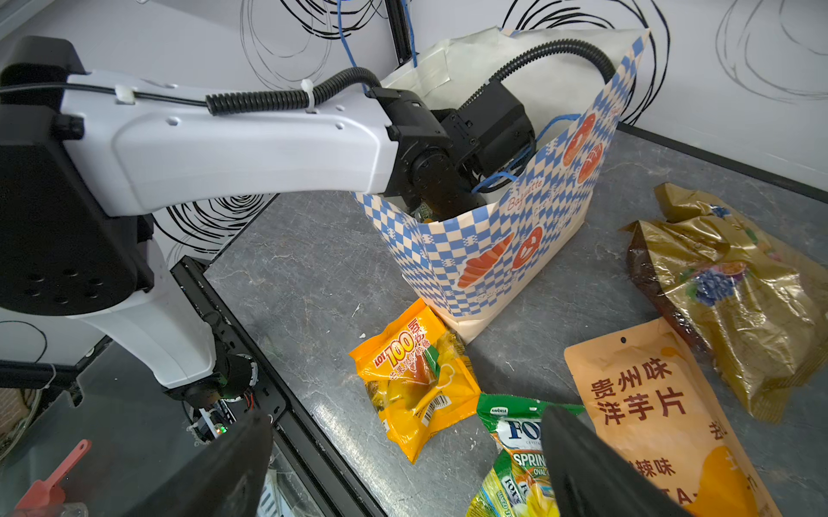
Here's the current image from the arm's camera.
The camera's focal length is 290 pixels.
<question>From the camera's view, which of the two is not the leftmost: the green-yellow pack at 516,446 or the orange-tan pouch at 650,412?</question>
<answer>the orange-tan pouch</answer>
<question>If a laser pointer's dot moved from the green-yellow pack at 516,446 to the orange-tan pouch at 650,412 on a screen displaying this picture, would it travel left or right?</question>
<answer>right</answer>
